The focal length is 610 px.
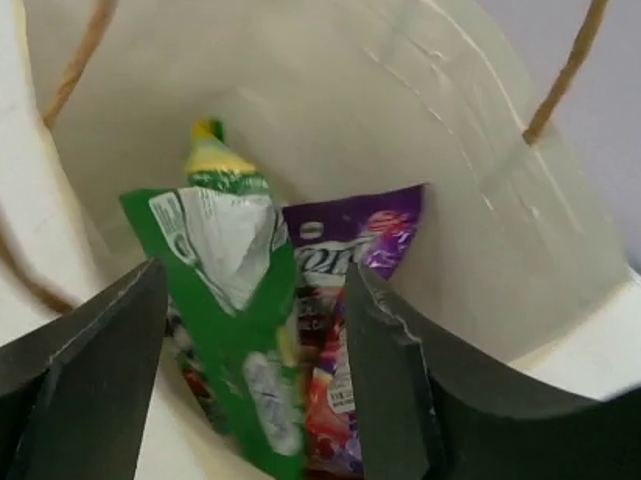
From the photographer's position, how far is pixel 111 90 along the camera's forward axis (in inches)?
10.41

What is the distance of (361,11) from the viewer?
0.26m

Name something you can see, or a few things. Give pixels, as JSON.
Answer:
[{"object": "purple packet", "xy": [357, 244]}]

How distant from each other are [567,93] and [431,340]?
1.210 feet

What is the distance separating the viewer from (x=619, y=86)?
0.38 meters

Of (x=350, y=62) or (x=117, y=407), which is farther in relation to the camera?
(x=350, y=62)

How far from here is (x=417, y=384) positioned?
79mm

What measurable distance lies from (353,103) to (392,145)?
2.8 cm

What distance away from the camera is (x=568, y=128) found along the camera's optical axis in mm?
433

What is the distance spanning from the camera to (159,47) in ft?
0.87

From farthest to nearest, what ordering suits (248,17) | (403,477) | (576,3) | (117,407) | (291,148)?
(576,3), (291,148), (248,17), (117,407), (403,477)

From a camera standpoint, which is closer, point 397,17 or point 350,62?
point 397,17

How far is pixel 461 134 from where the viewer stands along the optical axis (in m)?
0.25

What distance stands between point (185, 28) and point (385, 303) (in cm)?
19.7

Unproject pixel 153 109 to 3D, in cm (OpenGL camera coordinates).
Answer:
(-8.3, 6.4, -29.4)

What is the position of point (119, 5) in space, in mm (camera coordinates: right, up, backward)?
(-79, 92, -230)

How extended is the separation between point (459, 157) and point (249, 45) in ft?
0.37

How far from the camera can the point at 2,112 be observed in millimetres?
495
